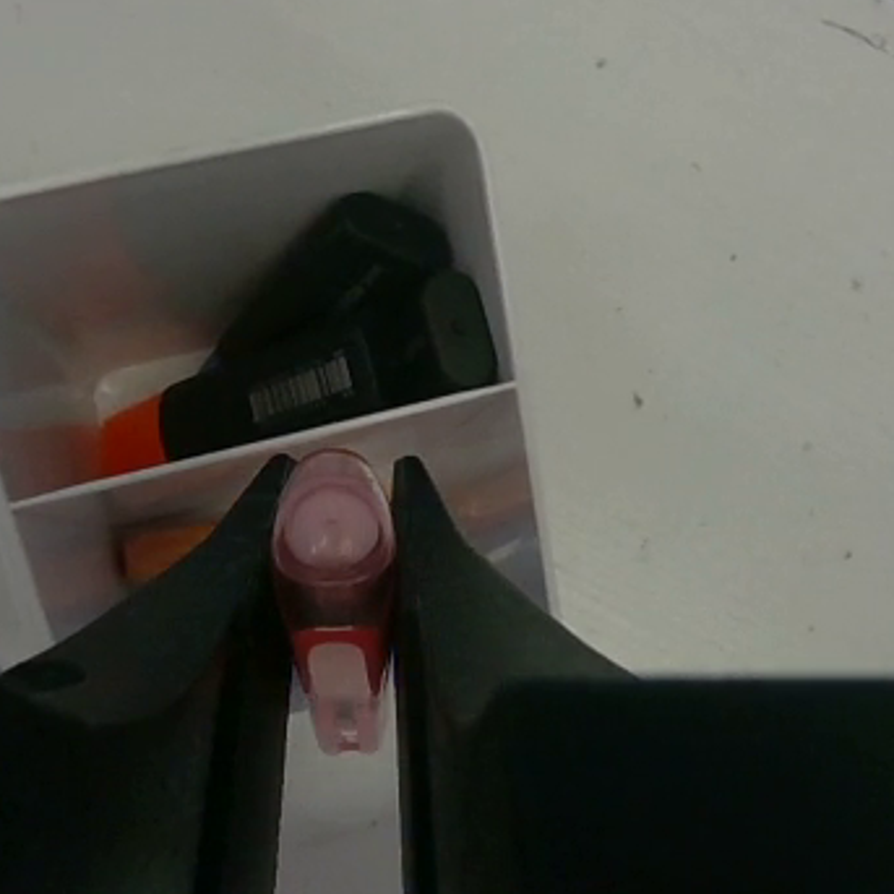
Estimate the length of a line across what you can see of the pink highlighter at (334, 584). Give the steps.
Actual size ~ 3.6 cm
Edges: (334, 449), (334, 751)
Apparent size = 751 - 449 = 302 px
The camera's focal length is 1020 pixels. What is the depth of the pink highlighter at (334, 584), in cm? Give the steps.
Distance from the camera = focal length * actual size / apparent size = 1020 * 3.6 / 302 = 12.2 cm
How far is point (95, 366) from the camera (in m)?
0.276
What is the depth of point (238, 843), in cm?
7.9
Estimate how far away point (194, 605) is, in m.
0.094
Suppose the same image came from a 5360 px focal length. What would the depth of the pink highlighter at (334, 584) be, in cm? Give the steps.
Distance from the camera = focal length * actual size / apparent size = 5360 * 3.6 / 302 = 63.9 cm
